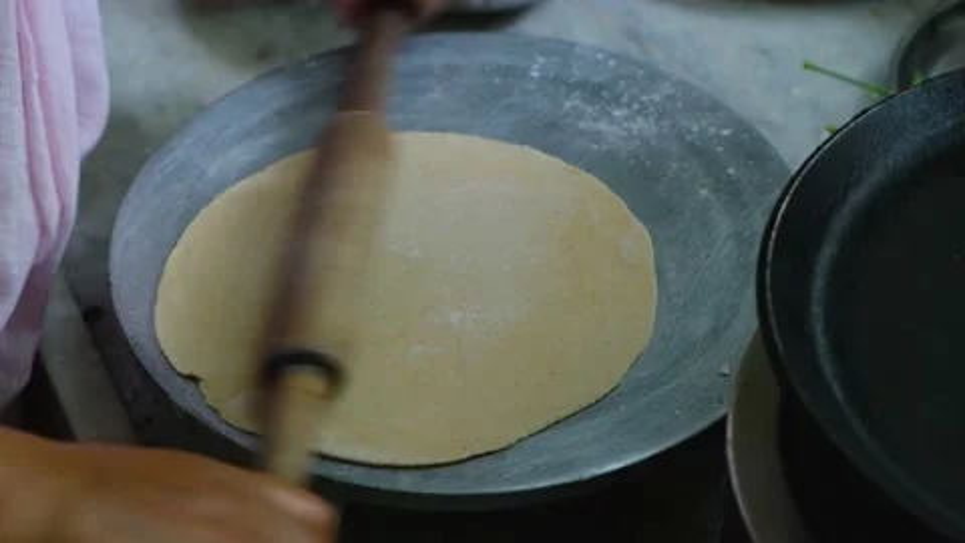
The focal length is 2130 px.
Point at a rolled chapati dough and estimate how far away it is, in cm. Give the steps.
Position in the image: (437, 298)
Edge pixels: (155, 314), (654, 286)
Size in pixels = √((654 − 155)² + (314 − 286)²) = 500 px
Real size ≈ 20.1 cm
Distance = focal length × real size ÷ size in pixels = 2130 × 20.1 ÷ 500 = 85.6 cm
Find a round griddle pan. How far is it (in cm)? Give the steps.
Position in the image: (557, 119)
Edge pixels: (123, 204), (750, 258)
Size in pixels = √((750 − 123)² + (258 − 204)²) = 629 px
Real size ≈ 26.5 cm
Distance = focal length × real size ÷ size in pixels = 2130 × 26.5 ÷ 629 = 89.7 cm
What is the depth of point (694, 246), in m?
0.88
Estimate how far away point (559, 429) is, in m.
0.81
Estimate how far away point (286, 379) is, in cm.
68.7
